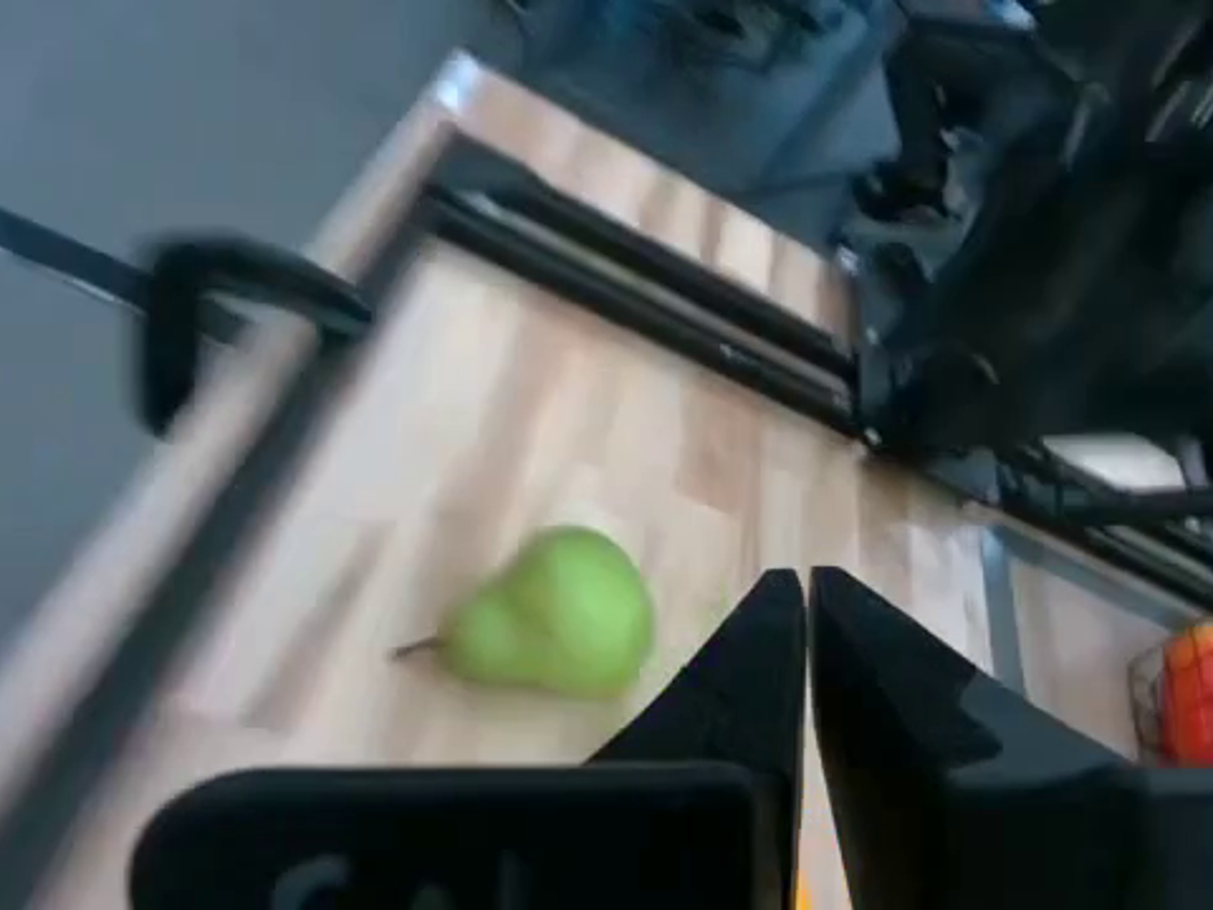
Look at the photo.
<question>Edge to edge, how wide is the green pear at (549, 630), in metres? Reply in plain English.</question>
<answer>In reality, the green pear at (549, 630) is 0.077 m wide.</answer>
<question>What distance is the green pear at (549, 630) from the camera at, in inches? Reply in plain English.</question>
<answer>In camera coordinates, the green pear at (549, 630) has a depth of 13.2 in.</answer>
